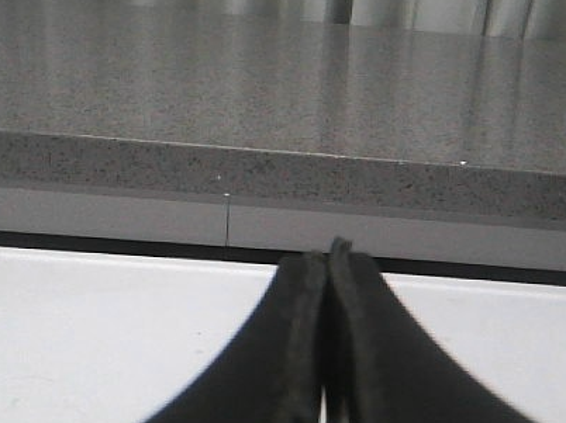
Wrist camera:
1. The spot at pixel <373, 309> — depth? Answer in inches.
Somewhere near 3.9 inches.
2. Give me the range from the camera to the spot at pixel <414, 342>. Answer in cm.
Maybe 8.9 centimetres.
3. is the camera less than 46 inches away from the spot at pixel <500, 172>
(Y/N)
Y
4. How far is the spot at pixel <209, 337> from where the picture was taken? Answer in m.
Around 0.466 metres.
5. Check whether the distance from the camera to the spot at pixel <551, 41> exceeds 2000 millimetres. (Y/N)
N
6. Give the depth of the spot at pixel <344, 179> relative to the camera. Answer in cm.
51.9 centimetres, roughly.
